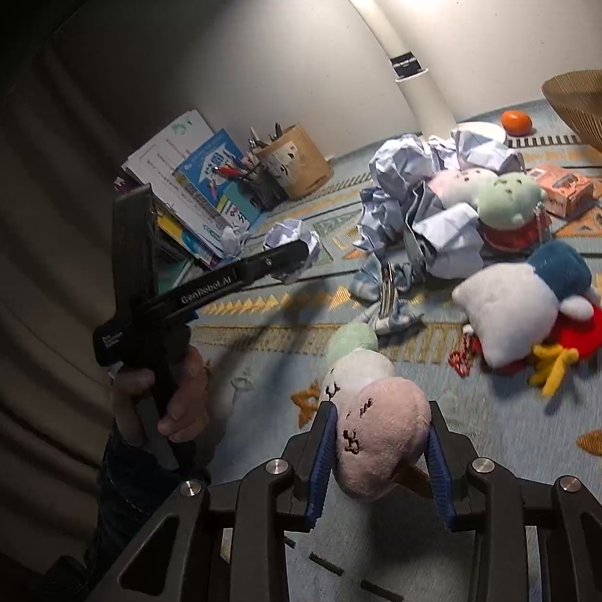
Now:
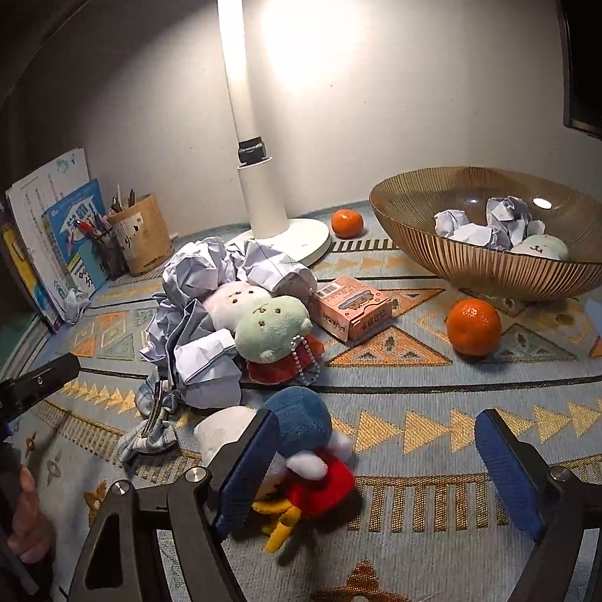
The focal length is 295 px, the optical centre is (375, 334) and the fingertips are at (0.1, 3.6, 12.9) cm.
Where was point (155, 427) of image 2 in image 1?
[394, 306]
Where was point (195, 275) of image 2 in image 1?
[413, 163]
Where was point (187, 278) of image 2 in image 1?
[405, 166]
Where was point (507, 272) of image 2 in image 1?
out of view
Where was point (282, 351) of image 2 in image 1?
[528, 217]
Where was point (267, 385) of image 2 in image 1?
[509, 252]
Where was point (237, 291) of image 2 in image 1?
[461, 173]
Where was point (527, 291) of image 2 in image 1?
out of view
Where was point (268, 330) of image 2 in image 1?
[515, 197]
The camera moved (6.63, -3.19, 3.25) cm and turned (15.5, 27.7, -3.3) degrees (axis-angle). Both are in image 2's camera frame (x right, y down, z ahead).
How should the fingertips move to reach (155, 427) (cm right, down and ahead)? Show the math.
In image 1: (394, 306)
Lens distortion: too large to triangulate
Depth by eye: about 15.4 cm
Right of the camera: about -15.1 cm
Down from the camera: about 6.4 cm
Offset = (right, down, depth) - fingertips = (-15.1, 6.4, 15.4) - (0.1, 3.6, 12.9) = (-15.2, 2.8, 2.5) cm
Between the fingers? no
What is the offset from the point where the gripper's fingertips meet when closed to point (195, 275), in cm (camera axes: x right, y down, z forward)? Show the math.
In image 1: (413, 163)
Lens distortion: too large to triangulate
Depth by eye: about 19.1 cm
Right of the camera: about -13.6 cm
Down from the camera: about -4.5 cm
Offset = (right, down, depth) - fingertips = (-13.6, -4.5, 19.1) - (0.1, 3.6, 12.9) = (-13.7, -8.1, 6.2) cm
Between the fingers? no
